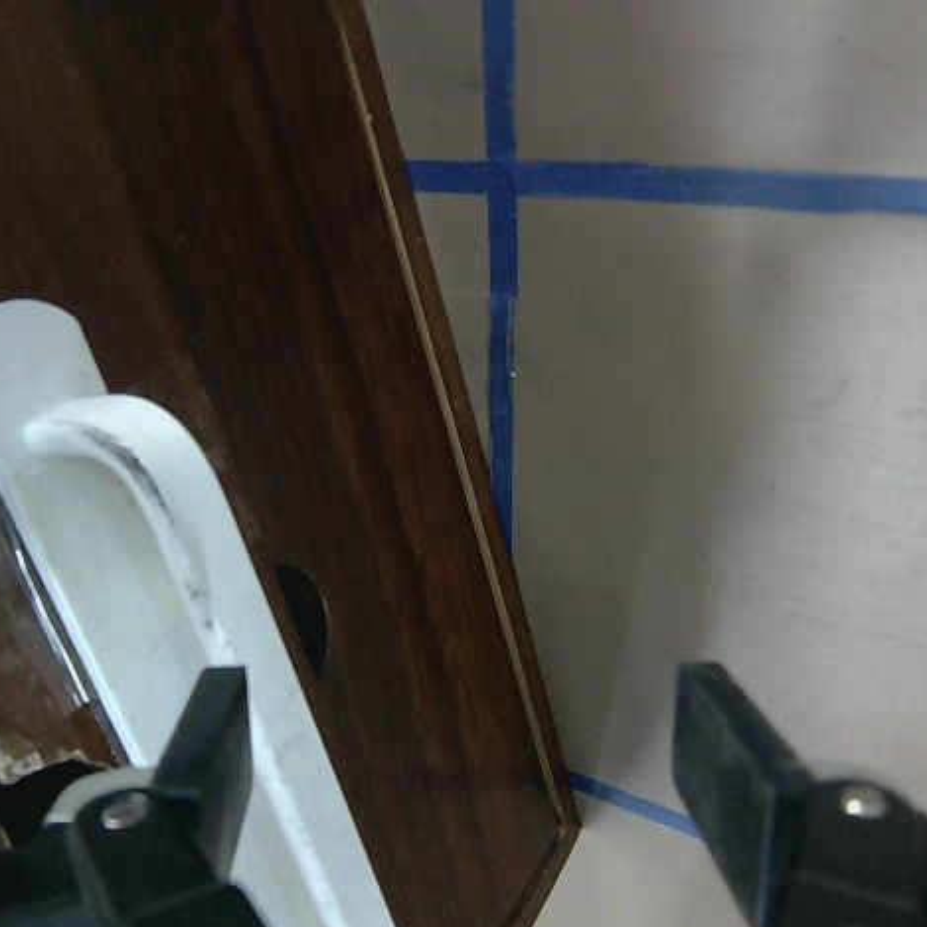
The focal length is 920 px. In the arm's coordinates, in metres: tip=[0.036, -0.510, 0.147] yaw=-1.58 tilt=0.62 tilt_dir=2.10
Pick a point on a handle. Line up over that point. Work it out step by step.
Handle: pixel (121, 574)
Going straight down, the gripper lands at: (710, 390)
Gap right in the image ≈ -0.071 m
Gap up in the image ≈ 0.005 m (as if seen from straight overhead; perspective puts the point's pixel below the landing spot)
Image right, in the arm's axes = (cos(yaw), sin(yaw)) = (cos(-1.58), sin(-1.58)) = (-0.009, -1.000)
Image up, in the arm's axes = (-sin(yaw), cos(yaw)) = (1.000, -0.009)
Move = gap right × image right + gap up × image up = -0.071 × (-0.009, -1.000) + 0.005 × (1.000, -0.009) = (0.006, 0.071) m
Goal = tip + move = (0.036, -0.510) + (0.006, 0.071) = (0.042, -0.439) m
Length of the move = √(0.006² + 0.071²) = 0.071 m
Already lined up (within 0.02 m)? 0.071 ≥ 0.02, so no
